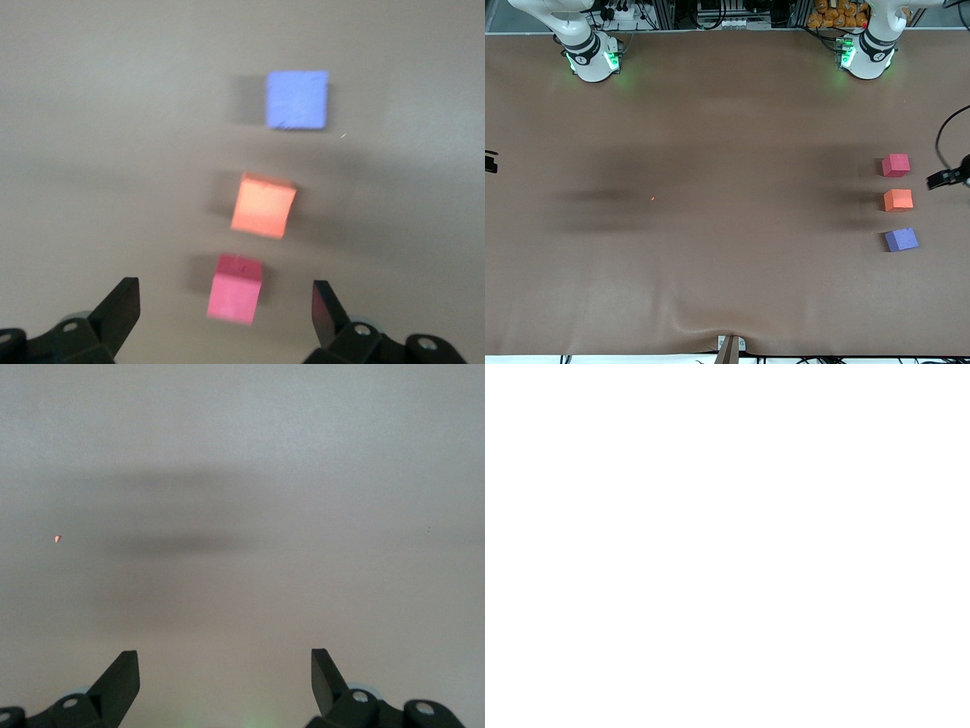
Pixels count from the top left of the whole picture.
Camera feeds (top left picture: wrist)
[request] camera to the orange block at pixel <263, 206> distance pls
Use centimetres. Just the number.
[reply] 34.5
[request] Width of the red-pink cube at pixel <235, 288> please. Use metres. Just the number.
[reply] 0.061
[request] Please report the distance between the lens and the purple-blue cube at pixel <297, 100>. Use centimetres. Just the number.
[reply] 31.6
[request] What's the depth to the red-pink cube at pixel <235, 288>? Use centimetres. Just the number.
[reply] 37.0
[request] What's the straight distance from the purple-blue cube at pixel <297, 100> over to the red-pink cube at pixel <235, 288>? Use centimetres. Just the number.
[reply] 23.8
